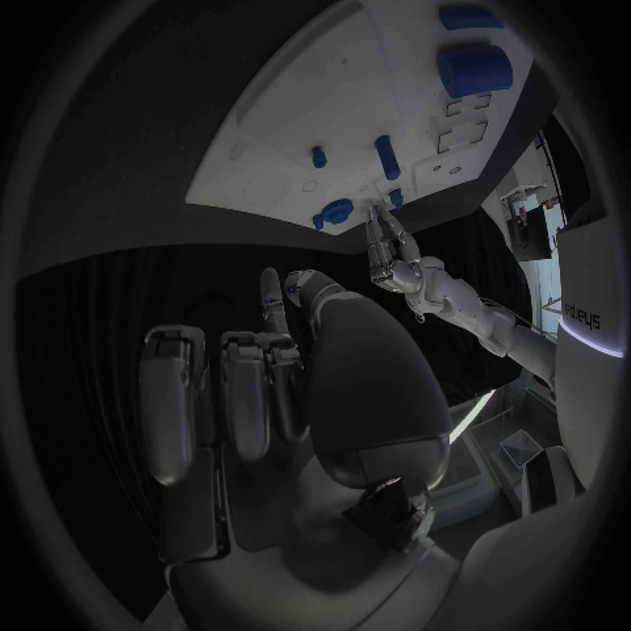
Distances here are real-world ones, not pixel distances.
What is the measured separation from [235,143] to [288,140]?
1.88 inches

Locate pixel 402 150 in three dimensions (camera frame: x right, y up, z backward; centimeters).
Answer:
(12.1, 17.3, -17.6)

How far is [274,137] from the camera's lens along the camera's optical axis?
0.383ft

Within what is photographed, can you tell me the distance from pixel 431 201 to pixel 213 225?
509 millimetres

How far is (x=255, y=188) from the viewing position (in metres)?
0.194

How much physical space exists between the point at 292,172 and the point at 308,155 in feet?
0.142

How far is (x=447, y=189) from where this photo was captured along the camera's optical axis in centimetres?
30.8

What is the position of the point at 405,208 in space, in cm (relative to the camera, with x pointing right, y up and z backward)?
(24.8, 22.3, -39.5)

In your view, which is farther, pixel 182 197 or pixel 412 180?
pixel 412 180

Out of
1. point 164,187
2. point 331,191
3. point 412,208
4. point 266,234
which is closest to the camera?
point 164,187

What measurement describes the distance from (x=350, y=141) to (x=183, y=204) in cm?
19.7

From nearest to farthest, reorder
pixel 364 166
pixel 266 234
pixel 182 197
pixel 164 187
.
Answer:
pixel 164 187 < pixel 182 197 < pixel 364 166 < pixel 266 234

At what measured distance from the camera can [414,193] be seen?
12.15 inches

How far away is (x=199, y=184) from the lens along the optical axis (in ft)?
0.482

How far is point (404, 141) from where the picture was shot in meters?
0.159

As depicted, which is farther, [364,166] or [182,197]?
[364,166]

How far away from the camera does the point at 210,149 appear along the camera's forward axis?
11.6 cm

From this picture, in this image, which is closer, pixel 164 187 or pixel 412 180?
pixel 164 187

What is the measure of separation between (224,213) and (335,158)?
161 millimetres

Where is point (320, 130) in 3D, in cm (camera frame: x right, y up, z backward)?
(0.8, 12.8, -12.3)

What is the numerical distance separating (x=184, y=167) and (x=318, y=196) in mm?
194

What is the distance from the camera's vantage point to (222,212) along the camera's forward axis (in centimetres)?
21.5

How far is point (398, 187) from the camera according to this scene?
0.266 meters
